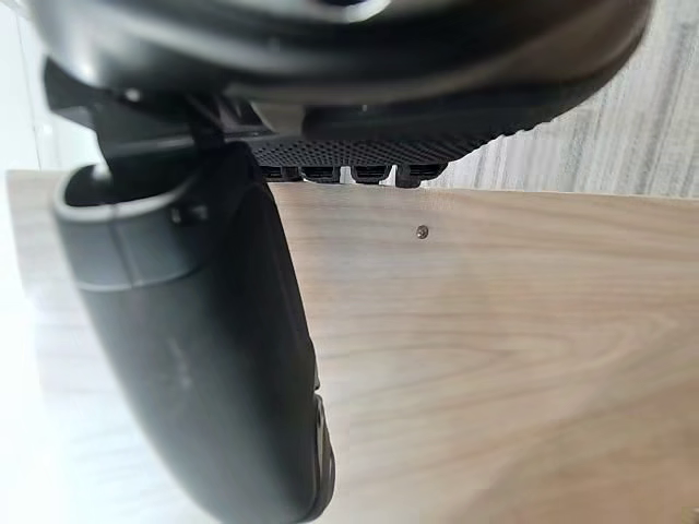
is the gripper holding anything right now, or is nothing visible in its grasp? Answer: Nothing visible in its grasp
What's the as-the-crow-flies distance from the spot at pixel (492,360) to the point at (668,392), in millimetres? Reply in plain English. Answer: Estimated: 221 mm.
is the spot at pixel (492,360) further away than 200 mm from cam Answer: yes
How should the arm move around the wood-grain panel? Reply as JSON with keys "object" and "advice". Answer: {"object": "wood-grain panel", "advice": "move slowly and keep the gripper from scraping or pressing hard on the surface"}
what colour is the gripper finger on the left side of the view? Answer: Black / dark grey
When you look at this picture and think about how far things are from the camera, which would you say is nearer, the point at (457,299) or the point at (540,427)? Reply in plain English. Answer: The point at (457,299).
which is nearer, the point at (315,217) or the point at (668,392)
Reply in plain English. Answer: The nearer one is the point at (315,217).
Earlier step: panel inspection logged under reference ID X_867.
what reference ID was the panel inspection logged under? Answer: X_867
